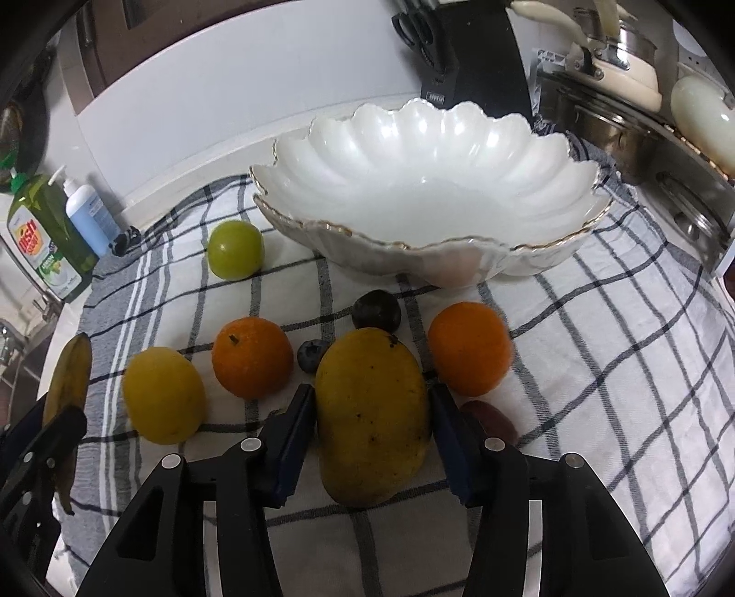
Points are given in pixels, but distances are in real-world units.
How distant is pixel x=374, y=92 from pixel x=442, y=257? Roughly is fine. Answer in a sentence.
They're about 377 mm apart.

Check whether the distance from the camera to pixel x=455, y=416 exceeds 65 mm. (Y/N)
Y.

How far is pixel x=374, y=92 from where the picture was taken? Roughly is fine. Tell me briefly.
329 mm, roughly.

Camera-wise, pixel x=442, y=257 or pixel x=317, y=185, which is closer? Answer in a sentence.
Pretty sure it's pixel x=442, y=257.

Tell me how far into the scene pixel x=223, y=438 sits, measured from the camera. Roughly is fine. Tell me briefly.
Looks like 141 mm.

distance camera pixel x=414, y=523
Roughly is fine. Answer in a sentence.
The depth is 107 mm.

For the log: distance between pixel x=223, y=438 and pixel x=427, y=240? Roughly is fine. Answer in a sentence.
That's roughly 200 mm.

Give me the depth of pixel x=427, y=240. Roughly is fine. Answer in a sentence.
It's 213 mm away.

